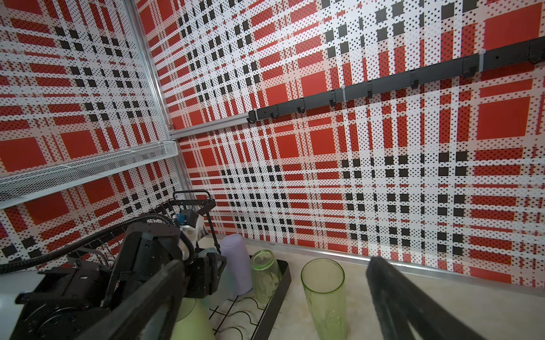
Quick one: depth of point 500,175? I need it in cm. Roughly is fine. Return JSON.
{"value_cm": 41}

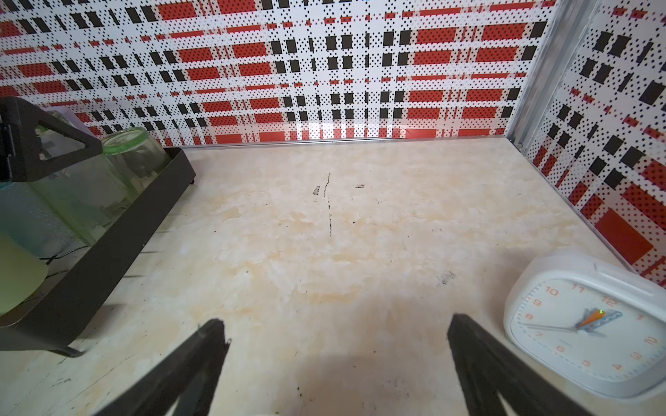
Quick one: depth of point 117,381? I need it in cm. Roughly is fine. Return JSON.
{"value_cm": 23}

